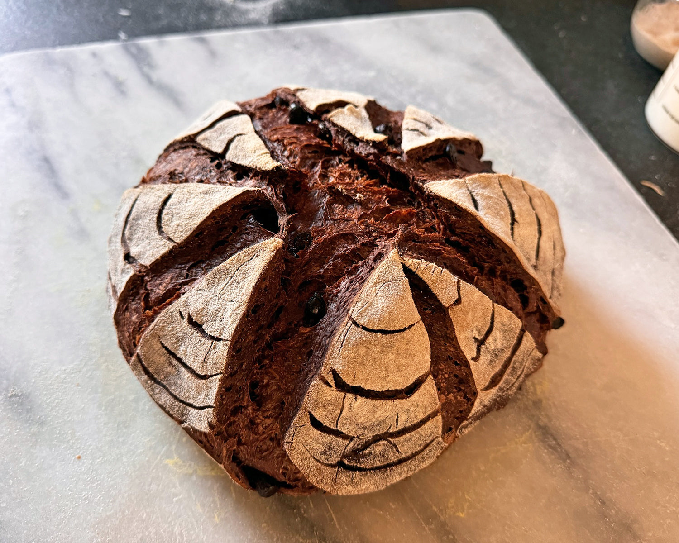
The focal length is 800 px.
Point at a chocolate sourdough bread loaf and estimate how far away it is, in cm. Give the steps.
Location: (329, 287)
Endpoints: (108, 283), (557, 294)
Size in the image = √((557 - 108)² + (294 - 283)²) = 449 px
True size ≈ 20.0 cm
Depth = focal length × true size / size in the image = 800 × 20.0 / 449 = 35.6 cm
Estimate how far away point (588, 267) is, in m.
0.466
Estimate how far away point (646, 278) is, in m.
0.461
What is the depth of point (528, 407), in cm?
41.1
